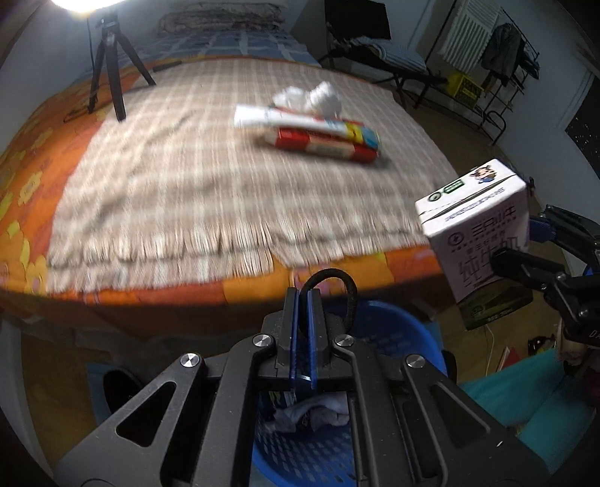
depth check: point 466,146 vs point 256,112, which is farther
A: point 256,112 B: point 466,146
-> B
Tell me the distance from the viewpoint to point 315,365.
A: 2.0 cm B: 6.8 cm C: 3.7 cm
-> B
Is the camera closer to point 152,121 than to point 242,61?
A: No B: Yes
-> B
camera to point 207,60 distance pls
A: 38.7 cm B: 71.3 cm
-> A
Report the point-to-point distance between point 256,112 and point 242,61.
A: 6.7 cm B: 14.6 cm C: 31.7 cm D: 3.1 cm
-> C
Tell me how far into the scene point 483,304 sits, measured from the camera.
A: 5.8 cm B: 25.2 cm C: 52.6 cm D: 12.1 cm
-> D
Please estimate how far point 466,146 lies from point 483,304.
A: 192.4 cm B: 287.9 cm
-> A
